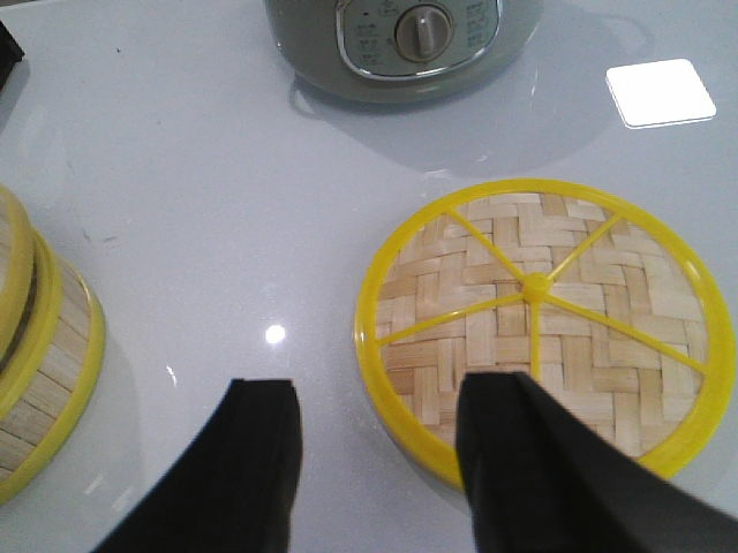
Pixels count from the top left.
Quick one: depth of the woven lid @ (490, 265)? Round it. 35 cm
Compare the depth of pixel (255, 523) and pixel (716, 111); which is closer to the camera? Pixel (255, 523)
Between pixel (159, 308) and pixel (235, 391), which is further from where the shot was taken? Pixel (159, 308)
Which is at less depth: pixel (296, 424) or pixel (321, 270)? Pixel (296, 424)
How far away does pixel (191, 175) sit from the point where this was shot? Round it. 49 cm
How far are pixel (159, 308) and the woven lid @ (490, 265) from each other? Round it. 24 cm
